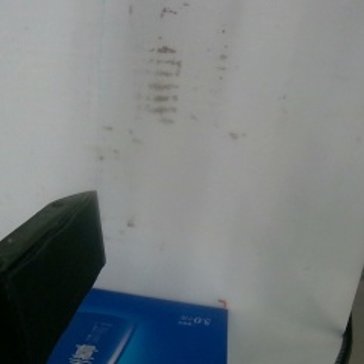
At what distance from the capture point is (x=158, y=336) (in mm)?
324

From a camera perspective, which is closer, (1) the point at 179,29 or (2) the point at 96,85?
(1) the point at 179,29

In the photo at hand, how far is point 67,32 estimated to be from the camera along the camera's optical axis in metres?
0.324

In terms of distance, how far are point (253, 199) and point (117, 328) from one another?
0.185 m

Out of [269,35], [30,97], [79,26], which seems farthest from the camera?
[30,97]

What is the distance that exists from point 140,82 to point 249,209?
0.551 feet

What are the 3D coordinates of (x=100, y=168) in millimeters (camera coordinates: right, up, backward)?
(-83, 13, -351)

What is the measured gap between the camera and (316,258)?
34.3 centimetres

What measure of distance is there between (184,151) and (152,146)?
0.106 feet

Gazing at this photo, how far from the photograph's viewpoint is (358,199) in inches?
12.65

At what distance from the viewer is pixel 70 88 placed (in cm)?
33.6

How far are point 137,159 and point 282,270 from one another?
0.644ft

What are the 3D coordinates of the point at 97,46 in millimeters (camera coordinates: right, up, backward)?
(-79, 129, -323)

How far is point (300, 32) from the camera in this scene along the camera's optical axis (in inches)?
11.55

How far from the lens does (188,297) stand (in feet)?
1.227

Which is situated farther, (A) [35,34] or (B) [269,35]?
(A) [35,34]

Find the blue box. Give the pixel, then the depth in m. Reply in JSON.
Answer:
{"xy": [140, 334], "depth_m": 0.323}

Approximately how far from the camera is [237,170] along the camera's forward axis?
33.2 centimetres
